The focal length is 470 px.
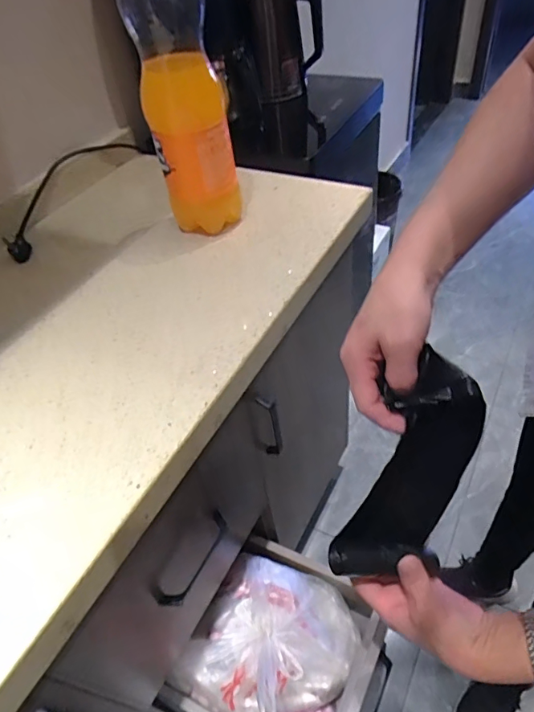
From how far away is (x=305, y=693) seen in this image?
71.9cm

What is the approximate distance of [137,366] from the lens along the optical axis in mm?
558

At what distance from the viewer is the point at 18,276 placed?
749 mm

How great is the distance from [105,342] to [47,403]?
100 millimetres

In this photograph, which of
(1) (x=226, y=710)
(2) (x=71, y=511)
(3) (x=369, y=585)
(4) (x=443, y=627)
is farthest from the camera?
(1) (x=226, y=710)

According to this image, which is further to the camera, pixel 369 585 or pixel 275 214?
pixel 275 214

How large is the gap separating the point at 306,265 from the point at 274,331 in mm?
119

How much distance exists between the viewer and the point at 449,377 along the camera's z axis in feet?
1.09

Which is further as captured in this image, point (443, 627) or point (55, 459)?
point (55, 459)

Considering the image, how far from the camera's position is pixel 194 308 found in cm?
63.0

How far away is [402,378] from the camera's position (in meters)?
0.33

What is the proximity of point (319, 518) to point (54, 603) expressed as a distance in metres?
0.92

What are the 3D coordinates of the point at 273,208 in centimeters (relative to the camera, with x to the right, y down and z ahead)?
(1.5, -23.1, 80.2)

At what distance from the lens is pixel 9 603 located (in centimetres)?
37.9

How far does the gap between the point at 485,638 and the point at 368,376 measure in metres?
0.23

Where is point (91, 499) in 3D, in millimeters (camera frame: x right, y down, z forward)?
(-163, 138, 437)

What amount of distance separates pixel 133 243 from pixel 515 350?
54.74 inches

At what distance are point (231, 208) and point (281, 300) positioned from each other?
0.686 feet

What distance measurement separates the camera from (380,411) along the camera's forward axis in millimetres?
342

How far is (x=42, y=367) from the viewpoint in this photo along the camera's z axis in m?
0.57

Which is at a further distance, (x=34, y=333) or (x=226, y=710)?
(x=226, y=710)

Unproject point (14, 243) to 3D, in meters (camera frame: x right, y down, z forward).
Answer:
(-0.372, -0.158, 0.759)

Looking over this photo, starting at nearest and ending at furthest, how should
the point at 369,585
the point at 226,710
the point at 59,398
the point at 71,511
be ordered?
the point at 369,585 → the point at 71,511 → the point at 59,398 → the point at 226,710
